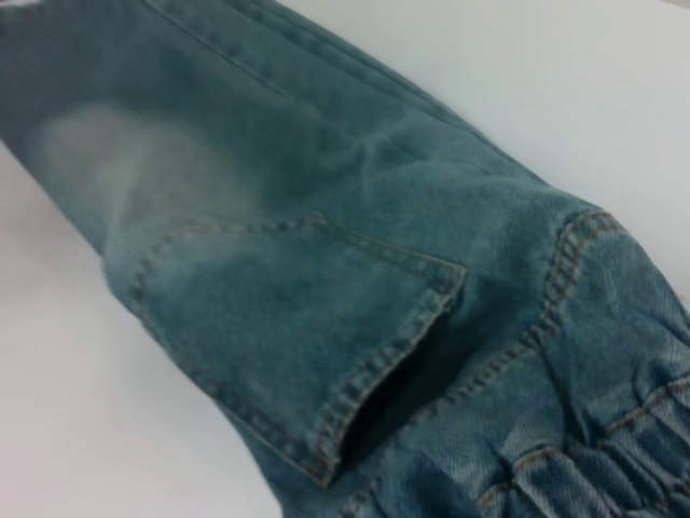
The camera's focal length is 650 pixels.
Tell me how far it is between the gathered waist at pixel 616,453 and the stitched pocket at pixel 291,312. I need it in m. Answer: 0.130 metres
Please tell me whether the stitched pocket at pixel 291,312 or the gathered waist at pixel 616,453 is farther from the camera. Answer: The stitched pocket
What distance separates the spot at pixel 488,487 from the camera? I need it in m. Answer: 0.216 metres
